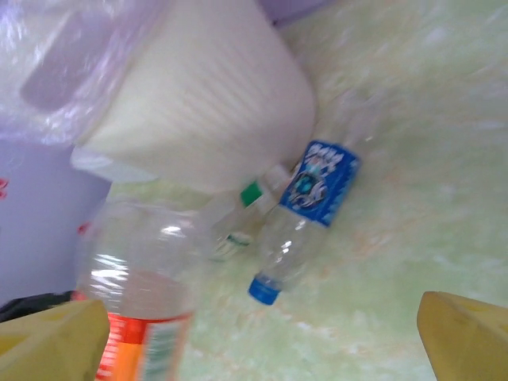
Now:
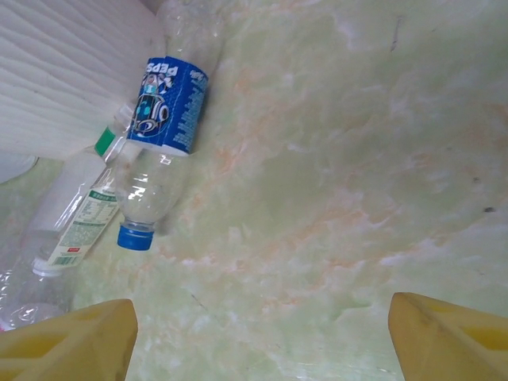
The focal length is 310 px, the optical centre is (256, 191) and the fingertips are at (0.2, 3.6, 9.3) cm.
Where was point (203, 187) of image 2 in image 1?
[333, 261]
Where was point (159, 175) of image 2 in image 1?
[301, 244]
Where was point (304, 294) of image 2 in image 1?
out of view
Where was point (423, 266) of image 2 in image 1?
out of view
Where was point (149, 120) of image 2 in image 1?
[307, 196]
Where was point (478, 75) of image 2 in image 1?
out of view
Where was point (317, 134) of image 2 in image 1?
[469, 256]
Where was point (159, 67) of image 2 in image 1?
[326, 151]
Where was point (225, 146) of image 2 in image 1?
[363, 231]
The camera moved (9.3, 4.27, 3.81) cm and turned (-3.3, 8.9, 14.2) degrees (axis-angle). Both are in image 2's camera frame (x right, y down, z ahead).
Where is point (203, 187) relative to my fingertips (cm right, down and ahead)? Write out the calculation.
Match in image 1: (333, 261)
Lens distortion: small
With the camera's turn undone = (333, 261) rotated by (3.3, -8.9, -14.2) degrees = (295, 227)
Disparity in x = 295 - 203 = 92 px
Pixels from centre = 295 - 256 = 39 px
Depth = (focal length * move right - pixels from centre * move ahead) / disparity = (310 * 9.3 - 39 * 3.81) / 92 = (2883 - 148.59) / 92 = 2734.41 / 92 = 29.7 cm
Right of the camera = (x - centre x) * depth / focal length = (203 - 256) * 29.7 / 310 = -5.1 cm
Down from the camera = (y - centre y) * depth / focal length = (187 - 191) * 29.7 / 310 = -0.4 cm
Offset = (right, down, depth) - fingertips = (-5.1, -0.4, 29.7) - (0.2, 3.6, 9.3) = (-5.3, -4.0, 20.4) cm
Between the fingers? no
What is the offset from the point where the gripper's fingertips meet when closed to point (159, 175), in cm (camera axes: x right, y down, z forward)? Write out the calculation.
Match in image 1: (301, 244)
Lens distortion: small
With the camera's turn undone = (301, 244) rotated by (3.3, -8.9, -14.2) degrees = (262, 219)
Disparity in x = 262 - 159 = 103 px
Pixels from centre = 262 - 256 = 6 px
Depth = (focal length * move right - pixels from centre * move ahead) / disparity = (310 * 9.3 - 6 * 3.81) / 103 = (2883 - 22.86) / 103 = 2860.14 / 103 = 27.8 cm
Right of the camera = (x - centre x) * depth / focal length = (159 - 256) * 27.8 / 310 = -8.7 cm
Down from the camera = (y - centre y) * depth / focal length = (175 - 191) * 27.8 / 310 = -1.4 cm
Offset = (right, down, depth) - fingertips = (-8.7, -1.4, 27.8) - (0.2, 3.6, 9.3) = (-8.9, -5.0, 18.5) cm
Between the fingers? no
